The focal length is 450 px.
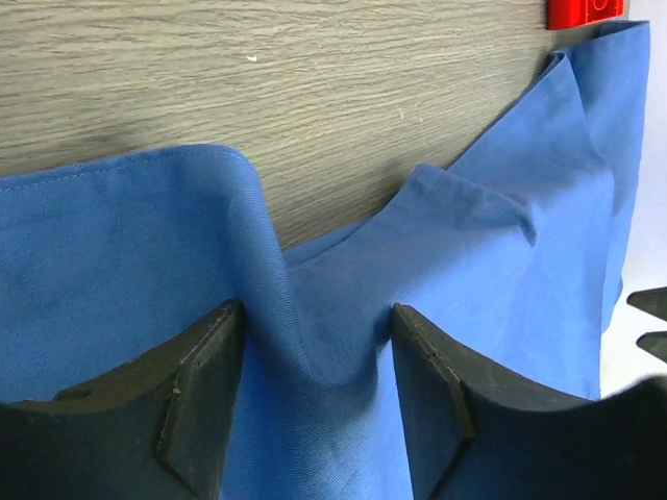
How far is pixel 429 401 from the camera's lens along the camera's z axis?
91 millimetres

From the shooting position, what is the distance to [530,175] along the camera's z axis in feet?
1.000

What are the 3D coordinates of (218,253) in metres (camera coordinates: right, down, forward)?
(-0.036, 0.001, 0.139)

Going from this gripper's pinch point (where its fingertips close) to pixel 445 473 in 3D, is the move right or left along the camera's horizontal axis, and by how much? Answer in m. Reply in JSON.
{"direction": "right", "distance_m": 0.026}

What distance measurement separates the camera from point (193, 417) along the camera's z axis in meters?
0.088

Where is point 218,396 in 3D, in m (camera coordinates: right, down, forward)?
(-0.028, 0.036, 0.108)

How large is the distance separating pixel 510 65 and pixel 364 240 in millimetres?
237

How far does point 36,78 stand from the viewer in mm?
123

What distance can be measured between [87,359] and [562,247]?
0.949 ft

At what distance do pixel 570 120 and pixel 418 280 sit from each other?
28.7 cm

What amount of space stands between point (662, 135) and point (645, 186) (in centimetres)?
8.0

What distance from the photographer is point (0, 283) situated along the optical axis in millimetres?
118

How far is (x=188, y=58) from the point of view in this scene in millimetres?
156

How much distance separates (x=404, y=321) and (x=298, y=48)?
132 millimetres

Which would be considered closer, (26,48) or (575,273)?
(26,48)

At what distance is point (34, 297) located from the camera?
0.123 m

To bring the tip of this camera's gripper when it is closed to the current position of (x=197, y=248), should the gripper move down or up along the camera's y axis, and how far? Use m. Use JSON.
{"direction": "up", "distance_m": 0.019}

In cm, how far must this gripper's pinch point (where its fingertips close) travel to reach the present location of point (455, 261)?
7.0

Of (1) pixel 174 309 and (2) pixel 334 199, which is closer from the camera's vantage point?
(1) pixel 174 309

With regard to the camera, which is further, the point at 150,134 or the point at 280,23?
the point at 280,23

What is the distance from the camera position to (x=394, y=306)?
0.145 metres

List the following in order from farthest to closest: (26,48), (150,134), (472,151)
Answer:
(472,151) → (150,134) → (26,48)

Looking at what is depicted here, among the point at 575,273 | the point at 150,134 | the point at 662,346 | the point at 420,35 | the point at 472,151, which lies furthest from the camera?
the point at 662,346

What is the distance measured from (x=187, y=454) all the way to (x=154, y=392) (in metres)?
0.021

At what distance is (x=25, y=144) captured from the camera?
0.124 m

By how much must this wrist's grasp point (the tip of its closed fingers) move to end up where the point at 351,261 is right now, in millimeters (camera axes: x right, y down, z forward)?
(13, -14, 29)

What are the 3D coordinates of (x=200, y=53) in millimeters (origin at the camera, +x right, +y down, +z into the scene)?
(-48, -70, 160)
